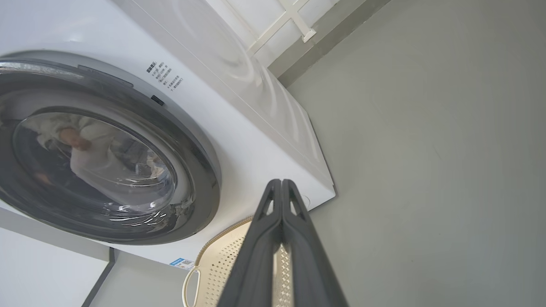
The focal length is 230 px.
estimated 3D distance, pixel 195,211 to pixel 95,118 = 246 mm
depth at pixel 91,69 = 287 mm
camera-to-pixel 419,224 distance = 398 mm
